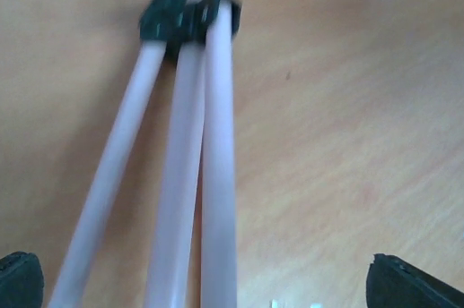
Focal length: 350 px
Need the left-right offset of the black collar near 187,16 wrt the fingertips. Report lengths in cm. 1.0cm left
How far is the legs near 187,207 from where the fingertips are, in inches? 2.8in
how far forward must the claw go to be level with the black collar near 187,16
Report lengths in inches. 4.9in
